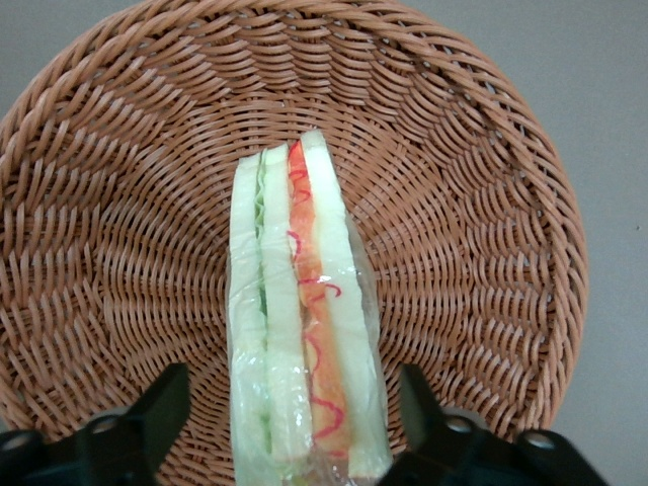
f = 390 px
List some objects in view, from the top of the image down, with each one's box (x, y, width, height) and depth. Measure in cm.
- brown wicker basket: [0, 0, 587, 485]; 20.9 cm
- wrapped sandwich: [227, 131, 165, 355]; 12.2 cm

